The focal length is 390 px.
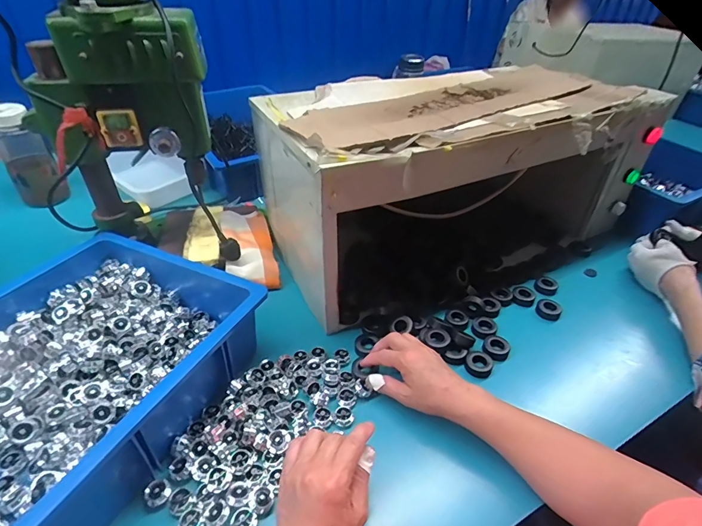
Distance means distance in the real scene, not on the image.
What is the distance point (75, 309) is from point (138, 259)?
4.34 inches

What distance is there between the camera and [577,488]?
39.1cm

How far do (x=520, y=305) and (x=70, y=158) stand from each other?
74.0 centimetres

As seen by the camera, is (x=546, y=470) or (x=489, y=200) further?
(x=489, y=200)

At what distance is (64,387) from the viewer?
0.472m

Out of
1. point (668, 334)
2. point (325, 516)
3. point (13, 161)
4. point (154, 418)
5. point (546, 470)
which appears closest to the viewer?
point (325, 516)

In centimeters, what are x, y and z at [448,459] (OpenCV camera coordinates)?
(11.9, 24.0, 47.5)

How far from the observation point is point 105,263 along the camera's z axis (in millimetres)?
616

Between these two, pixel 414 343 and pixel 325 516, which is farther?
pixel 414 343

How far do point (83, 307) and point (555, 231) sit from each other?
86.2cm

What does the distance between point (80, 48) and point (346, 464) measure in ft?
1.910

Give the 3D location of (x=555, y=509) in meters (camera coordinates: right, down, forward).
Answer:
(0.214, 0.259, 0.409)

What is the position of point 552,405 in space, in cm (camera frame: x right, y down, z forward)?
(34.0, 24.2, 65.9)

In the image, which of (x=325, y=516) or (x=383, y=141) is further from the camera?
(x=383, y=141)

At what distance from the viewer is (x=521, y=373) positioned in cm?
66.5

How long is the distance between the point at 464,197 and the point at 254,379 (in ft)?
1.427

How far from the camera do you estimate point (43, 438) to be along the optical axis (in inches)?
17.10

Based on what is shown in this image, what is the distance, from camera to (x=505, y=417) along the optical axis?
1.437 ft

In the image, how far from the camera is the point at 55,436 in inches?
17.00

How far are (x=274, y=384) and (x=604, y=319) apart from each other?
55.3 cm

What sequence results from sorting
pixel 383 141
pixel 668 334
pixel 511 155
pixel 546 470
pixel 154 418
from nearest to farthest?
pixel 546 470 → pixel 154 418 → pixel 383 141 → pixel 511 155 → pixel 668 334

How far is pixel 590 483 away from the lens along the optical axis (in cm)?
38.4

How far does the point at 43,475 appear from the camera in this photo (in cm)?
40.6
